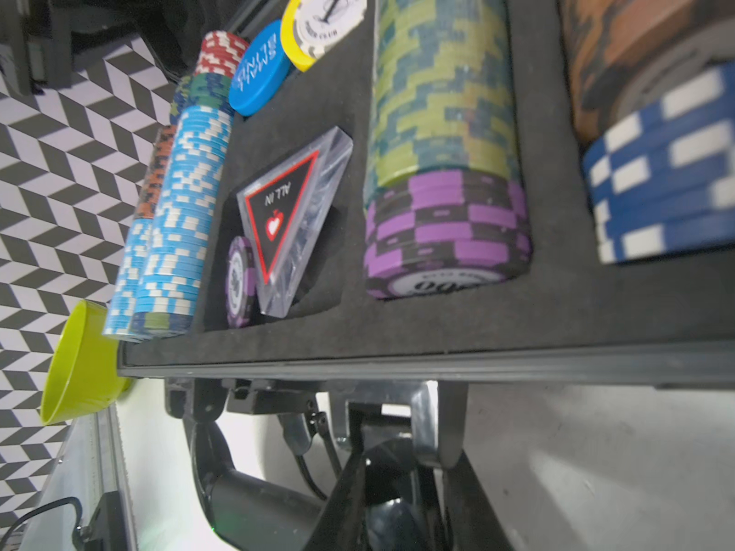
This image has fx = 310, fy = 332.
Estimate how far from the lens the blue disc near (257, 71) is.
Looks like 159 millimetres.
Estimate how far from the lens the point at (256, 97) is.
Looks like 155 millimetres.
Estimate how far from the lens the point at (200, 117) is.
Looks like 173 millimetres.
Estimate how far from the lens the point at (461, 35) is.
Looks like 68 millimetres.
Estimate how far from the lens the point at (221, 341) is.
Looks like 117 millimetres.
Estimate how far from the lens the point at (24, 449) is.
Looks like 427 millimetres.
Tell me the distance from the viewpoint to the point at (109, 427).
It's roughly 343 millimetres from the lens.
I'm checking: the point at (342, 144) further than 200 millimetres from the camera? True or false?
false
